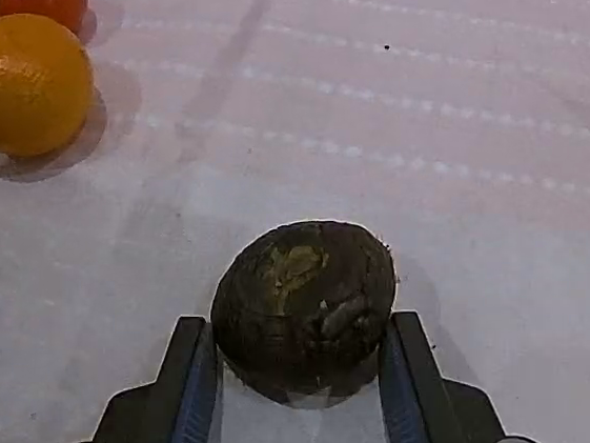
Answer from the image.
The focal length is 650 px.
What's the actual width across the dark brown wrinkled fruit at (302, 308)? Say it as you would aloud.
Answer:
three centimetres
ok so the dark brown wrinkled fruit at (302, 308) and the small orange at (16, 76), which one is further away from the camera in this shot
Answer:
the small orange
